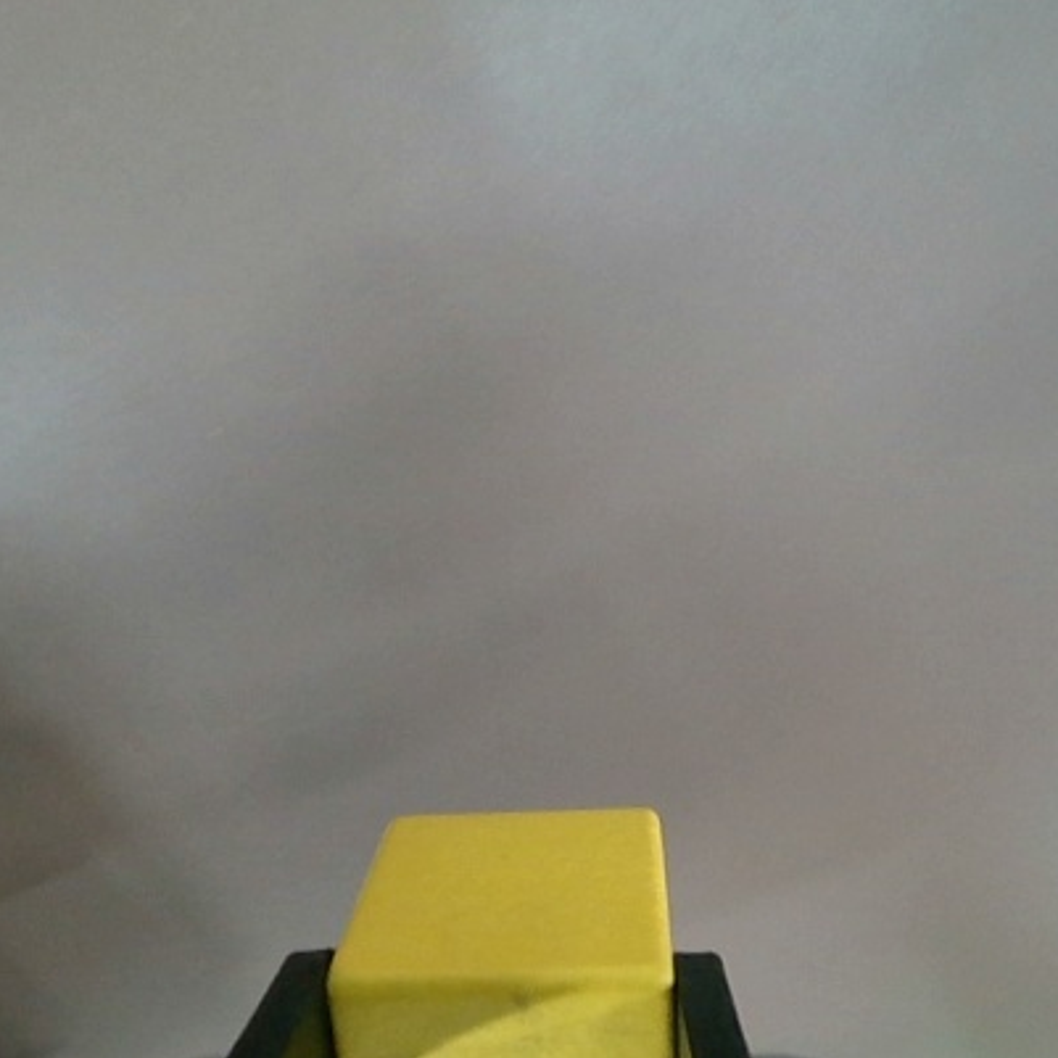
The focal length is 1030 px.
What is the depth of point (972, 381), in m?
0.406
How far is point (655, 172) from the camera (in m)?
0.373
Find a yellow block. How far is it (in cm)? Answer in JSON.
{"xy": [507, 1035], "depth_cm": 13.9}
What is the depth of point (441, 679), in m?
0.463
